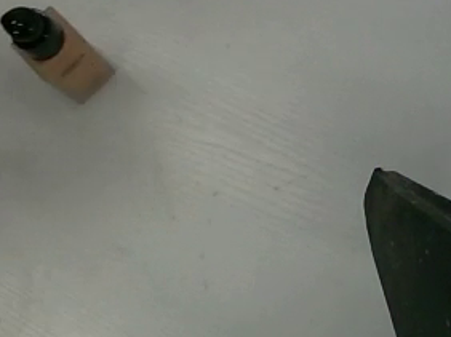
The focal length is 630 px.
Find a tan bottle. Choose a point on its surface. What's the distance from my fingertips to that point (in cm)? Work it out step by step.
Where the fingertips would meet: at (173, 180), depth ≈ 14.9 cm
Tan bottle: at (59, 55), depth ≈ 32.9 cm
Forward = object depth - fingertip depth = 32.9 - 14.9 = 18.0 cm
Right of the fingertips ≈ -5.9 cm
Down from the fingertips ≈ -4.0 cm
Straight-line distance = √(forward² + right² + down²) = √(18.0² + (-5.9)² + (-4.0)²) = 19.4 cm
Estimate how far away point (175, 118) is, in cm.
38.3
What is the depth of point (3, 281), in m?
0.377
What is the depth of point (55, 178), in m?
0.386
